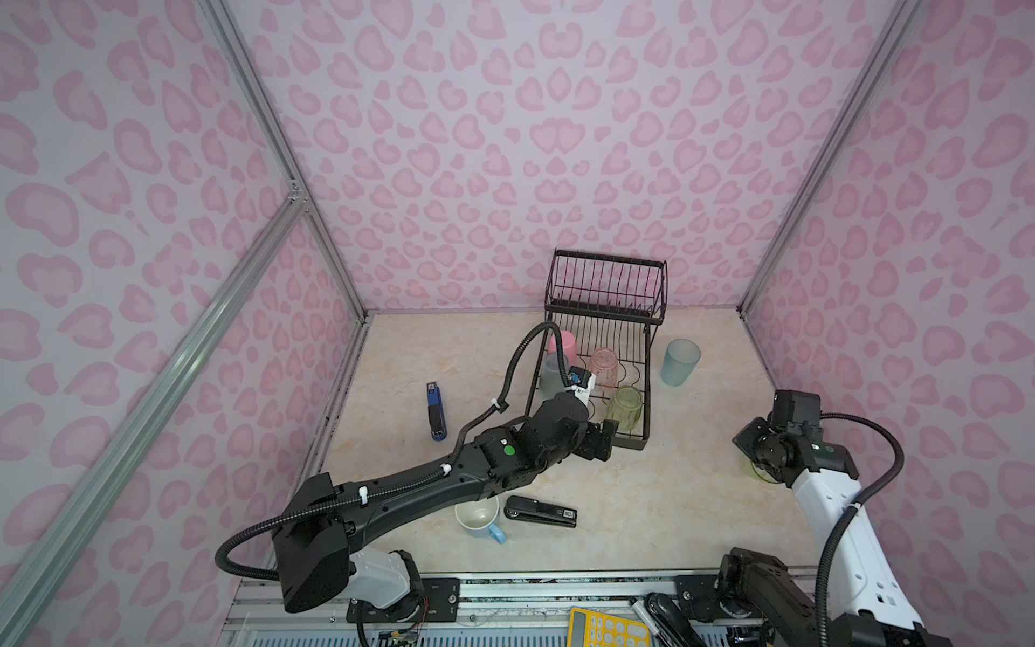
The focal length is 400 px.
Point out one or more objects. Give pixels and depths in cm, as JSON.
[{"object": "black stapler", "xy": [517, 507], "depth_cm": 80.6}, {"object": "black tool front rail", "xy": [672, 621], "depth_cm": 68.7}, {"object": "white mug blue handle", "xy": [477, 519], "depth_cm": 83.9}, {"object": "yellow calculator", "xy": [582, 623], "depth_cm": 70.9}]
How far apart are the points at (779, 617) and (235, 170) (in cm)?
116.1
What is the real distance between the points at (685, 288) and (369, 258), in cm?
92.1
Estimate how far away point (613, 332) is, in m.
1.14
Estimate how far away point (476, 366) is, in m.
1.10
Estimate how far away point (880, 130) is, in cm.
78.9
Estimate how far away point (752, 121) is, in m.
0.86
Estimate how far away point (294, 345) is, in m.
0.95
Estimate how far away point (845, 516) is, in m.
0.47
